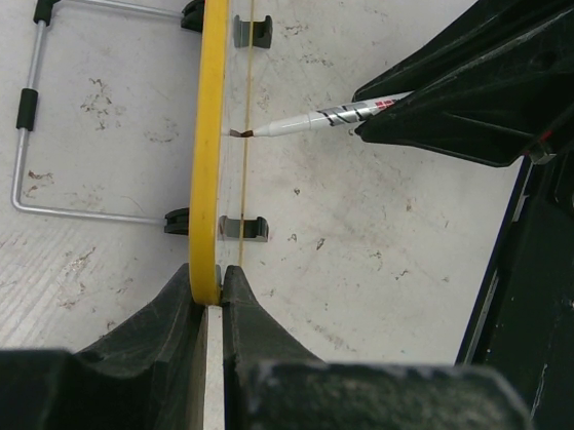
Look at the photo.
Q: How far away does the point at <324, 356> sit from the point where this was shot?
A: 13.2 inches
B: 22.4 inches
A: A: 13.2 inches
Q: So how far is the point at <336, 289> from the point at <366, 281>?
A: 1.1 inches.
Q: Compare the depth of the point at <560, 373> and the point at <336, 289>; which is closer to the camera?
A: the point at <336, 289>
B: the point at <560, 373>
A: A: the point at <336, 289>
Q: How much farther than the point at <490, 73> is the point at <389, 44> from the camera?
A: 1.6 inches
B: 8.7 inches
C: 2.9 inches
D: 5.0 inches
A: B: 8.7 inches
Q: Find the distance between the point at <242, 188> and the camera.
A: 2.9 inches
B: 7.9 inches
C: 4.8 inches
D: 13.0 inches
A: D: 13.0 inches
